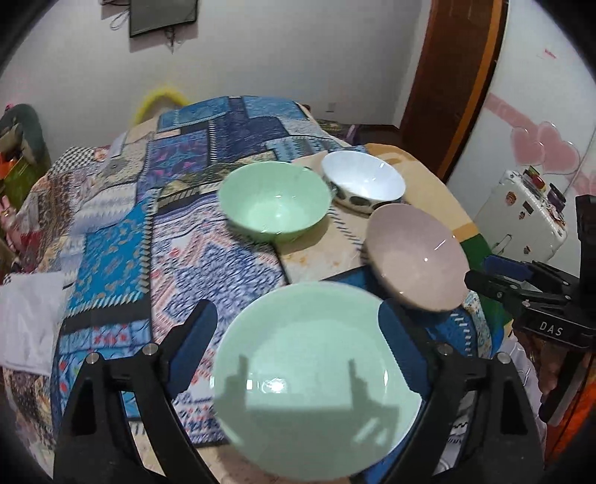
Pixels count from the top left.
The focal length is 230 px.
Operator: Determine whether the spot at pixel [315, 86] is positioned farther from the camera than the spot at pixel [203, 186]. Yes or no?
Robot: yes
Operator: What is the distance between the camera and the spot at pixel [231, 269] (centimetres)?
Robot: 24.3 cm, roughly.
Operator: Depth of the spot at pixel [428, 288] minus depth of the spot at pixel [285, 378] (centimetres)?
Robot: About 7.9 cm.
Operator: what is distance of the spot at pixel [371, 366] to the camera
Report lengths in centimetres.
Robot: The depth is 18.6 cm.
